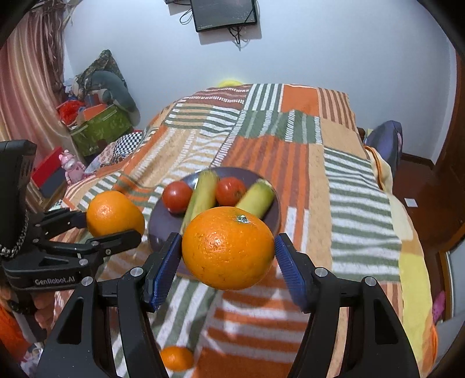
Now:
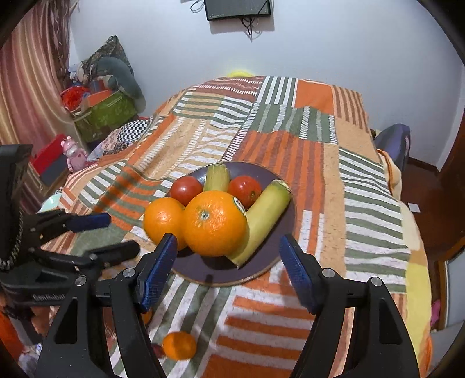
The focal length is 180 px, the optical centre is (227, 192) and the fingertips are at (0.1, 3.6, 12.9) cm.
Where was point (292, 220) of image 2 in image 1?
[277, 216]
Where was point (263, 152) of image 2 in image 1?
[249, 156]
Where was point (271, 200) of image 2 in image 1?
[256, 198]
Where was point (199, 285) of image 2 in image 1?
[190, 281]
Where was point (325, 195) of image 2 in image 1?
[310, 192]
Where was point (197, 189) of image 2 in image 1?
[187, 193]
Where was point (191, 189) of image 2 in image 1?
[182, 193]
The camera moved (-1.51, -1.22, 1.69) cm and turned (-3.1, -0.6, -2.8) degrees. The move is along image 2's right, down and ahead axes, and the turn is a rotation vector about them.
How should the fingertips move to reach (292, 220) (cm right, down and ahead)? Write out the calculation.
Same point in image 1: (277, 216)
Lens distortion: too large to triangulate
Estimated depth ~ 20.8 cm
Right of the camera ~ 8.0 cm
Down from the camera ~ 3.4 cm
From the fingertips = (right, down, depth) - fingertips = (8.0, 3.4, 20.8) - (0.1, 3.6, 12.9) = (7.9, -0.2, 7.9) cm
If I closed now, would that point be between the fingertips? no
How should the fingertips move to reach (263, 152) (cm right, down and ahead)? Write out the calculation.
Same point in image 1: (249, 156)
Lens distortion: small
With the camera's turn undone = (249, 156) rotated by (3.1, 0.6, 2.8) degrees = (253, 147)
Disparity in x = 253 - 263 = -10 px
Pixels from centre = 253 - 227 = 26 px
Depth = (focal length * move right - pixels from centre * move ahead) / disparity = (180 * (-1.51) - 26 * 1.69) / (-10) = (-271.8 - 43.94) / (-10) = -315.74 / (-10) = 31.6 cm
Right of the camera ~ 6.6 cm
Down from the camera ~ -7.2 cm
From the fingertips = (right, down, depth) - fingertips = (6.6, -7.2, 31.6) - (0.1, 3.6, 12.9) = (6.5, -10.8, 18.7) cm
If I closed now, would that point be between the fingertips? no
